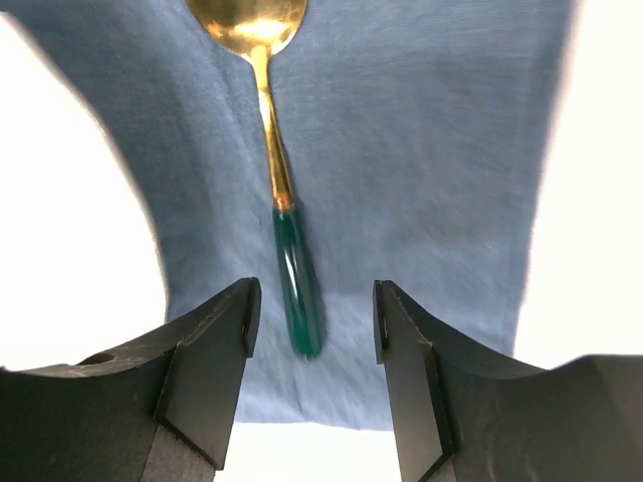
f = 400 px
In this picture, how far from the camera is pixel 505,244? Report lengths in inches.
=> About 6.3 inches
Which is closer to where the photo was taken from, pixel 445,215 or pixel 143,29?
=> Pixel 143,29
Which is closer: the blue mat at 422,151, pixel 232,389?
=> Pixel 232,389
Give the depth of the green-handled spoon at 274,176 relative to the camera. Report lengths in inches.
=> About 5.9 inches
